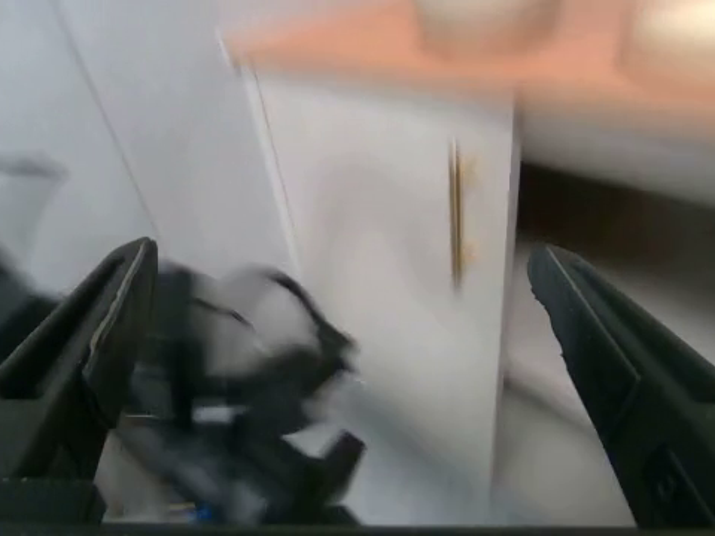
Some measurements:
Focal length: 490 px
distance from camera to the point at (522, 481):
774 mm
dist the point at (699, 93) to the point at (474, 200):
204 mm
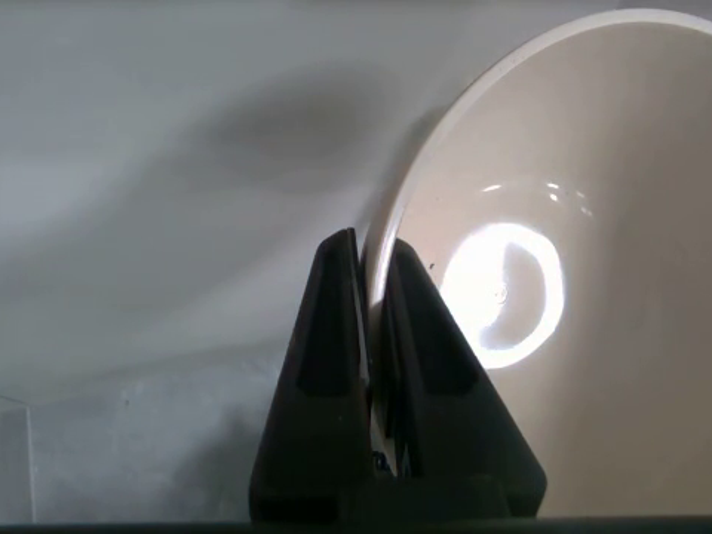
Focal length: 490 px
distance from camera to the point at (540, 241):
171 mm
dist the point at (525, 343) to the point at (540, 241):
36 mm
